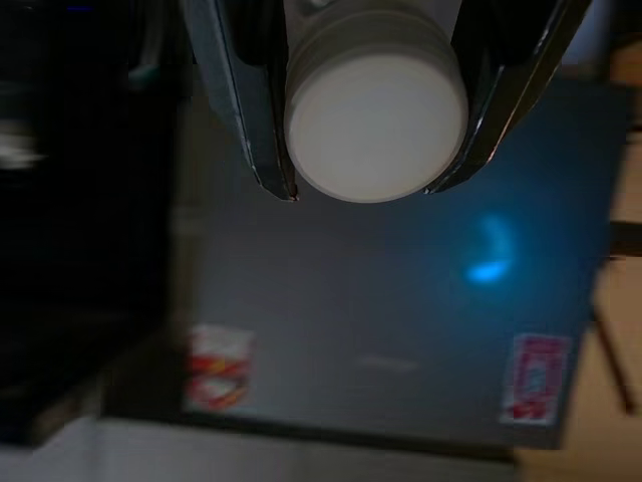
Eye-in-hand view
the spot at pixel (430,48) z distance from camera: 2.7 inches
distance between the white-capped bottle located at (376,125) and the spot at pixel (462,108): 0.6 inches
more remote of the spot at pixel (486,53) and the spot at pixel (362,198): the spot at pixel (362,198)
camera range to the spot at pixel (462,108): 2.8 inches
distance from camera to the white-capped bottle located at (376,125): 2.9 inches
